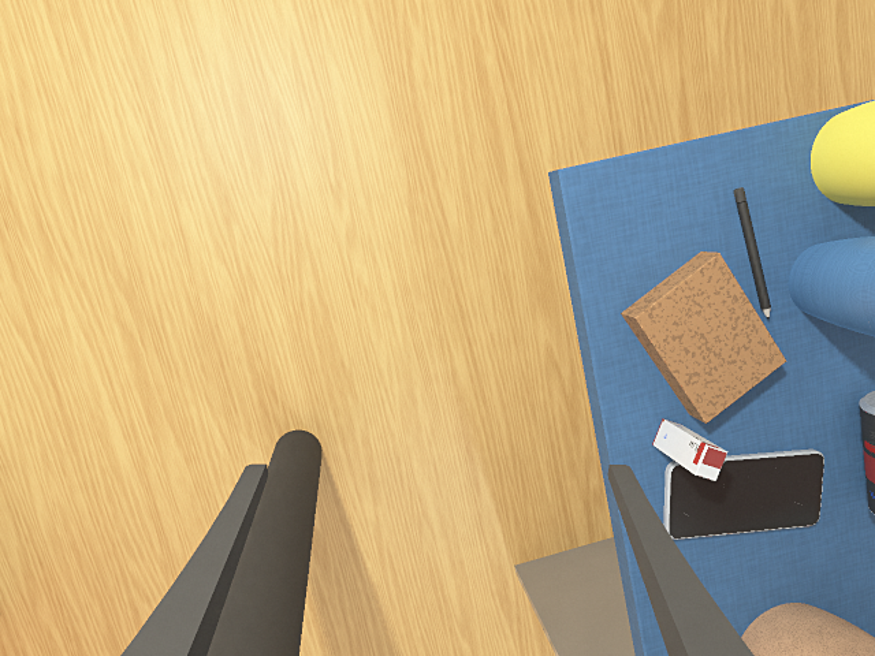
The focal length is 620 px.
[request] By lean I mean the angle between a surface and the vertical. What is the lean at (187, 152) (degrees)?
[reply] ~90°
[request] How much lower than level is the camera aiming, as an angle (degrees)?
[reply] ~78°
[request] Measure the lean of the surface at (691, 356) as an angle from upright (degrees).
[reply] ~90°
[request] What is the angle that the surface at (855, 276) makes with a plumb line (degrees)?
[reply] ~2°
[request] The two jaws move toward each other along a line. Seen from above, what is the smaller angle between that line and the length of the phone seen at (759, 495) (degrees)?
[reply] ~1°
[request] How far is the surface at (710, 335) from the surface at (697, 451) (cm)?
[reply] ~10 cm
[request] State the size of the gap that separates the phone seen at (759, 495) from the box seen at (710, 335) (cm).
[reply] ~4 cm
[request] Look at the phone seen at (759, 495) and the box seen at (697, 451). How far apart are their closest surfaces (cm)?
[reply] ~1 cm
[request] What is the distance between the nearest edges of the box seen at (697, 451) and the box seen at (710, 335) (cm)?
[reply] ~1 cm
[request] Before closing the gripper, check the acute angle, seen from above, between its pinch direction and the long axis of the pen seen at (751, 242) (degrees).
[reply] ~71°
